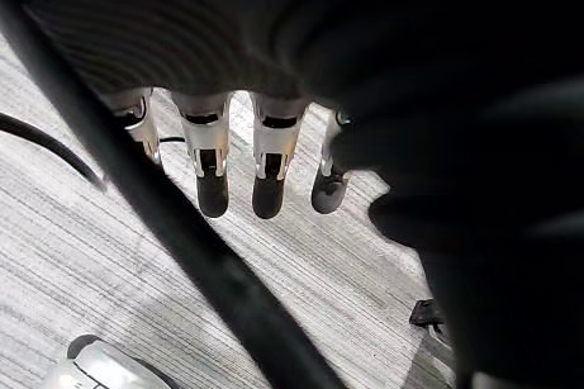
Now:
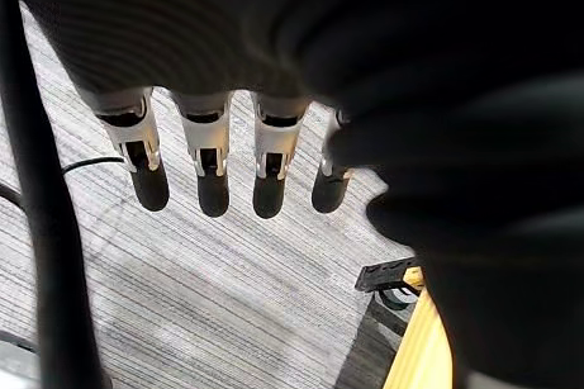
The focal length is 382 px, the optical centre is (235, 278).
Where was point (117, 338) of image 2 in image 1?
[189, 354]
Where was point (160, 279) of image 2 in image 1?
hidden
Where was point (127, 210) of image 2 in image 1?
hidden
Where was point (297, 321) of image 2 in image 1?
[352, 349]
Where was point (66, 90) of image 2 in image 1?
hidden
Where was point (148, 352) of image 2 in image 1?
[216, 369]
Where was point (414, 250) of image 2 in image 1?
on the gripper
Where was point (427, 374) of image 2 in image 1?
out of view
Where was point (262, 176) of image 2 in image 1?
on the gripper
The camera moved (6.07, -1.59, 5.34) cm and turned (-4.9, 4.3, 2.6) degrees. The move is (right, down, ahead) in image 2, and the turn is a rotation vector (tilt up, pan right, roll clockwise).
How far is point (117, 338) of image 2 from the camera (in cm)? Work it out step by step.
Same point in image 1: (189, 354)
Lens distortion: small
Corrected for the turn = (189, 354) rotated by (4.9, -4.3, -2.6) degrees = (163, 324)
Parallax in x = 163 - 117 = 46 px
Pixels from centre = 163 - 235 = -72 px
Depth = (focal length * move right - pixels from centre * move ahead) / parallax = (382 * 6.07 - (-72) * 5.34) / 46 = (2318.74 - (-384.48)) / 46 = 2703.22 / 46 = 58.8 cm
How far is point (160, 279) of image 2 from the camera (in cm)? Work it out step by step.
Same point in image 1: hidden, so can't triangulate
Estimated depth: about 61.8 cm
